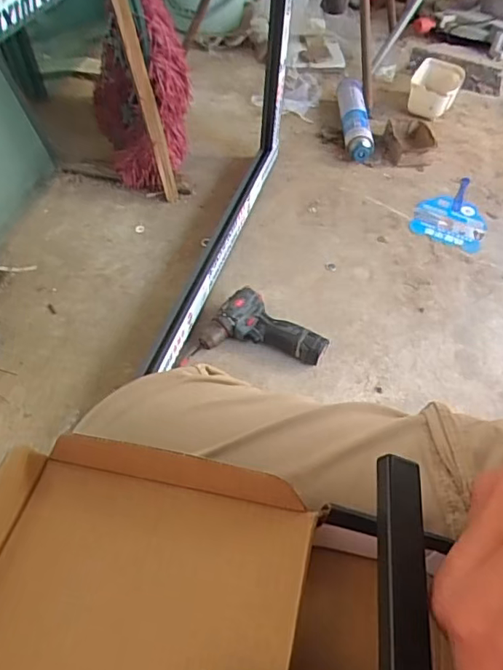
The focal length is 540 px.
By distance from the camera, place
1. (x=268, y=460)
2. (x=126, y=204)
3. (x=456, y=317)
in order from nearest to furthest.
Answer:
1. (x=268, y=460)
2. (x=456, y=317)
3. (x=126, y=204)

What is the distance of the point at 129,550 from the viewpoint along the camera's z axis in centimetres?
25.8

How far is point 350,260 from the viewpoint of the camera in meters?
1.174

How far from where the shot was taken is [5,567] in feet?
0.826

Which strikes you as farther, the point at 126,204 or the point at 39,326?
the point at 126,204

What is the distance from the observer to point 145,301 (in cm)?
106.8

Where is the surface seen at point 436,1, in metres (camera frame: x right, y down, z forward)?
(0.734, -1.327, 2.125)

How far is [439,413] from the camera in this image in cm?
35.5

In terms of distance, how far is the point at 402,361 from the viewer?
3.295 ft

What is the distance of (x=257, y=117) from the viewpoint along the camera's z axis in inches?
60.73

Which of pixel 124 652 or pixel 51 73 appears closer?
pixel 124 652

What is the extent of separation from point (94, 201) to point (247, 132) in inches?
20.08

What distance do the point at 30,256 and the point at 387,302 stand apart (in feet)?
2.453

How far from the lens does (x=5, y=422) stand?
887 mm

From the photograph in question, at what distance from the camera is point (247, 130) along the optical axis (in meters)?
1.514

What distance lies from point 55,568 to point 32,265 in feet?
3.174

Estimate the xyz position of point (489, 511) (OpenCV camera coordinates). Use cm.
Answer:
(9.6, 7.1, 21.7)

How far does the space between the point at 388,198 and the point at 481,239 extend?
24.3 centimetres

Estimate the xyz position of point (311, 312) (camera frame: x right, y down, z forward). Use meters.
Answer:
(0.117, -0.044, 1.045)

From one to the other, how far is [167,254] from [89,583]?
3.137 feet

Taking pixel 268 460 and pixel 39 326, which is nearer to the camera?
pixel 268 460

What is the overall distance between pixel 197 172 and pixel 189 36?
839 mm

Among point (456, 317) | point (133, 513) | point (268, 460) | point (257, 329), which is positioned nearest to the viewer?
point (133, 513)
